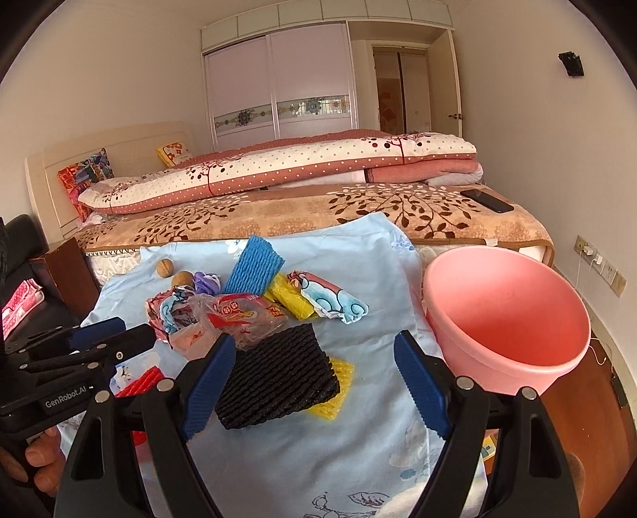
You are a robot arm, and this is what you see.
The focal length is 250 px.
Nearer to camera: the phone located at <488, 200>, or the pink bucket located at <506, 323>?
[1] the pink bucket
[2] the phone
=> [1]
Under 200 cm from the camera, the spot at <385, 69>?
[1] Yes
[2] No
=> [2]
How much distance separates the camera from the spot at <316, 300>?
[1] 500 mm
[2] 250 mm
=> [2]
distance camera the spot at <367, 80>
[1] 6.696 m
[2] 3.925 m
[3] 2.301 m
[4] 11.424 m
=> [3]
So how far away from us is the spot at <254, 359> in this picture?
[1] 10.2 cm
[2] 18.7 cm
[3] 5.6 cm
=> [2]
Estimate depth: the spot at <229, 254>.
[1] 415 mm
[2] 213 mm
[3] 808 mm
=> [1]
